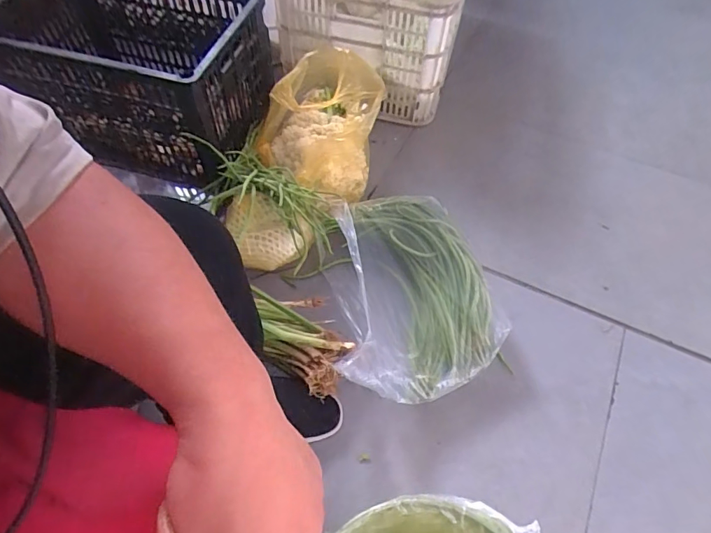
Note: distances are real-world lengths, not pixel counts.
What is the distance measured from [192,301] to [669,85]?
1.395m

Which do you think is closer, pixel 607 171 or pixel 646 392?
pixel 646 392

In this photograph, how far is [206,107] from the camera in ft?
2.897

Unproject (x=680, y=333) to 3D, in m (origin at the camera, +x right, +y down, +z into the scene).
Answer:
(0.621, 0.128, 0.875)

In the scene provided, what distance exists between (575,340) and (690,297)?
270 mm

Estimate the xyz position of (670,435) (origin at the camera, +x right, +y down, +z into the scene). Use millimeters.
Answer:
(515, 277, 750)

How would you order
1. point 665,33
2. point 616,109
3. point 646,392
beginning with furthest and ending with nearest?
point 665,33
point 616,109
point 646,392

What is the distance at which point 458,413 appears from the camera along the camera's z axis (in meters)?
0.778

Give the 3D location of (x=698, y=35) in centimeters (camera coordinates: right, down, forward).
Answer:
(96.5, -65.0, 128.7)

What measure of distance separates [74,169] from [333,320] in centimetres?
54.1

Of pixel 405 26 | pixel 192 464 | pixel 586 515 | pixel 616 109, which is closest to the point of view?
pixel 192 464

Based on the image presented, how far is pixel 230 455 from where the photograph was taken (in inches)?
9.31

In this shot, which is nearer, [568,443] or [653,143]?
[568,443]

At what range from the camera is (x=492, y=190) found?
108.0 cm

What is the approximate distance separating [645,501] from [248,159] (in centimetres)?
88.8

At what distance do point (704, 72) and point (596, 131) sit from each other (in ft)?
1.388

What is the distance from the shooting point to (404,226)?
0.854 meters

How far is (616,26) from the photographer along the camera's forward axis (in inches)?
49.92

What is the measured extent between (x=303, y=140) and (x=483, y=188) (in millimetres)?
448

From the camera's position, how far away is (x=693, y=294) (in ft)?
2.964

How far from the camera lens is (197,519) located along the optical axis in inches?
9.17

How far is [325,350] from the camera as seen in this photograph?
76.4cm

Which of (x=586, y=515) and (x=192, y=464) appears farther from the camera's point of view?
(x=586, y=515)
